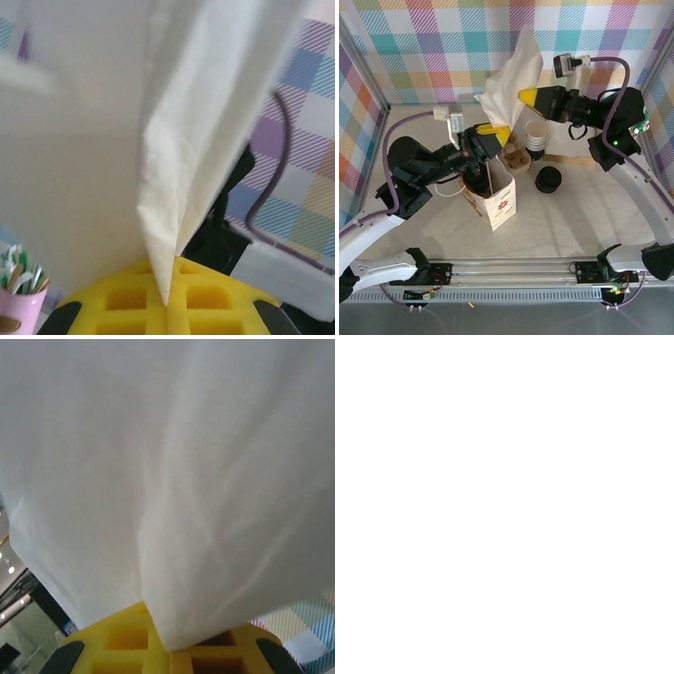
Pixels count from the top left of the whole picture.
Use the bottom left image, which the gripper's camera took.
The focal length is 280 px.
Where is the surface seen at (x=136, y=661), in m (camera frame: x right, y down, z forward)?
(-0.007, 0.033, 0.058)

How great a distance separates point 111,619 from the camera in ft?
0.241

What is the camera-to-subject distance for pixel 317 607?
0.725m

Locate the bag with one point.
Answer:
[188,479]

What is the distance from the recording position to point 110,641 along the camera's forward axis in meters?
0.066

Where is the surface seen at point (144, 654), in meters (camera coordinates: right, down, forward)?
(-0.005, 0.032, 0.059)

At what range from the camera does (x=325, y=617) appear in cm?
72.6

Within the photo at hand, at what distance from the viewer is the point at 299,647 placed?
2.482 feet

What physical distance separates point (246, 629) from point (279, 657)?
1.1 centimetres

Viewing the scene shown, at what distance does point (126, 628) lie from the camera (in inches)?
2.80

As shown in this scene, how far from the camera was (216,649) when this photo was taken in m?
0.059

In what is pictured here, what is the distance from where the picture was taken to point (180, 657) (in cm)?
5.7
